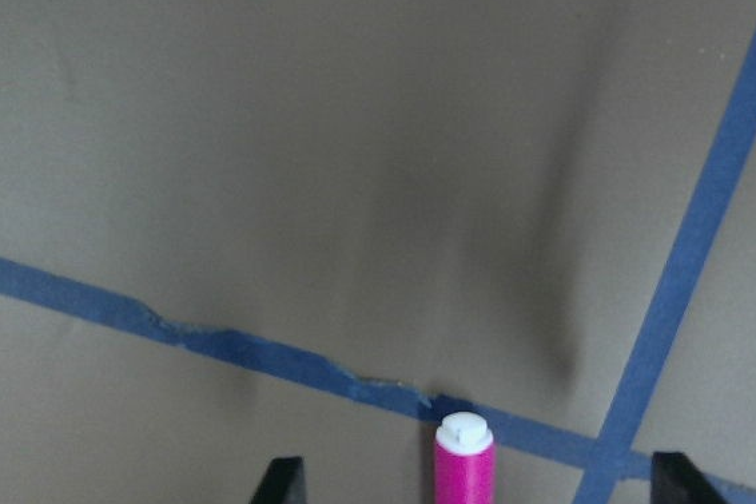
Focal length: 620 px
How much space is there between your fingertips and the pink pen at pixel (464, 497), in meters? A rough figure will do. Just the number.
0.01

